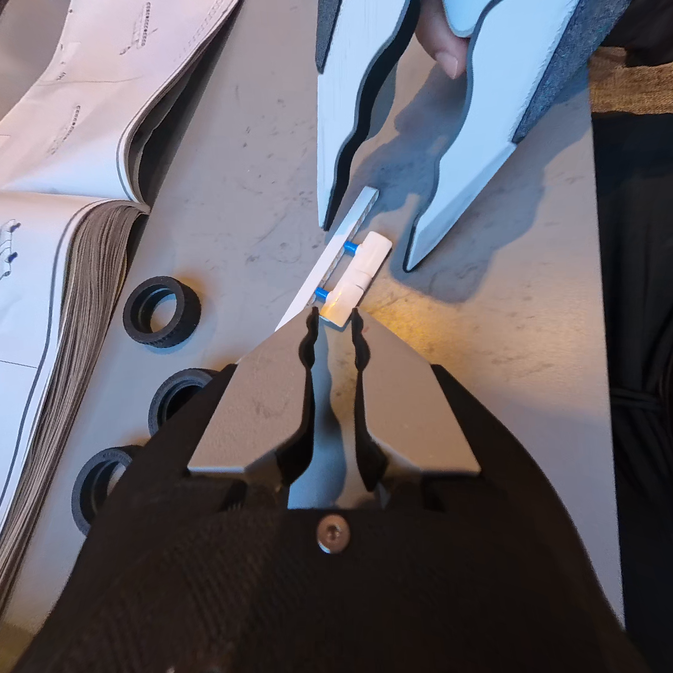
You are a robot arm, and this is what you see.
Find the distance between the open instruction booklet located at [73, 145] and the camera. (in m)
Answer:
0.206 meters.
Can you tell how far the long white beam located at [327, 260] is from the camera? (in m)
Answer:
0.162 meters.
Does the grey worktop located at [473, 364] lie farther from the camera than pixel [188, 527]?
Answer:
Yes.
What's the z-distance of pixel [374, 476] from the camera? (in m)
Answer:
0.075 meters.
